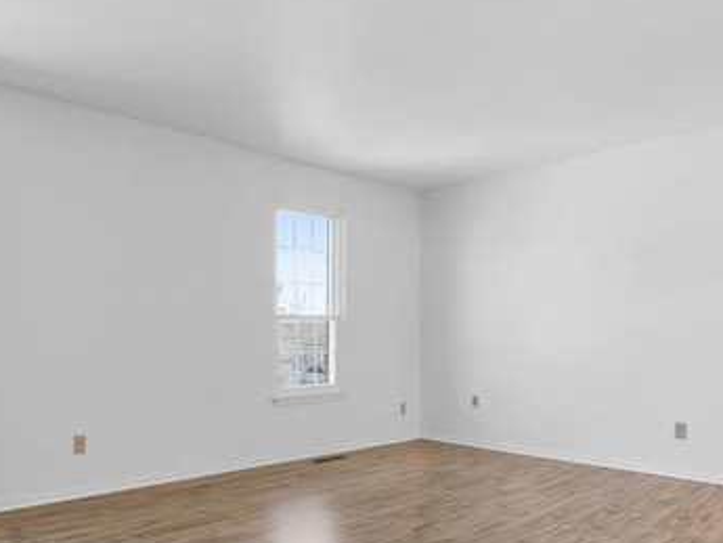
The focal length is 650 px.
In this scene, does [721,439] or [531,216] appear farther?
[531,216]

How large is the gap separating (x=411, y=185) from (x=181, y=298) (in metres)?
2.78

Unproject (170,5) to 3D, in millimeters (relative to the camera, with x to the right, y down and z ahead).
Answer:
(-857, -1178, 2927)

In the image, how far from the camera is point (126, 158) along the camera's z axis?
14.4ft

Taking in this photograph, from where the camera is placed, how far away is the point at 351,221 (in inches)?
238

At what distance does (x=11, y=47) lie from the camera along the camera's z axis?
330 cm

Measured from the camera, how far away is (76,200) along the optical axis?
410 cm

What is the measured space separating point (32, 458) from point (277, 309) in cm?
223

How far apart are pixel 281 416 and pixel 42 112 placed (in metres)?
2.85

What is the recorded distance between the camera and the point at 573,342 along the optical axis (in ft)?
18.0

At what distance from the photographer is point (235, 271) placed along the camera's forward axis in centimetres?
503

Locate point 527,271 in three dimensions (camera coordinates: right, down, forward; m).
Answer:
(1.45, 0.02, 5.84)

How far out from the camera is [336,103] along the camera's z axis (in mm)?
4188

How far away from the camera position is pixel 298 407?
17.8 feet

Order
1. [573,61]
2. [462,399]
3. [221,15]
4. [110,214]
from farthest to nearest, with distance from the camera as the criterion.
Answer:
[462,399] > [110,214] > [573,61] > [221,15]

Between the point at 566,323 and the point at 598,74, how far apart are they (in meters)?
2.36

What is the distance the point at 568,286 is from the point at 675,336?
0.94 meters

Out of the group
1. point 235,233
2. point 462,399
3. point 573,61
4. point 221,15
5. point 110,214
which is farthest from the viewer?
point 462,399

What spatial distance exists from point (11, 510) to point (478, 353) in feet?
13.4

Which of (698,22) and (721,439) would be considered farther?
(721,439)

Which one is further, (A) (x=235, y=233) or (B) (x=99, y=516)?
(A) (x=235, y=233)

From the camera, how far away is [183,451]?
4.53 meters

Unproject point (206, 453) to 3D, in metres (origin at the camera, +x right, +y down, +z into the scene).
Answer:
(-1.16, 1.36, 4.68)
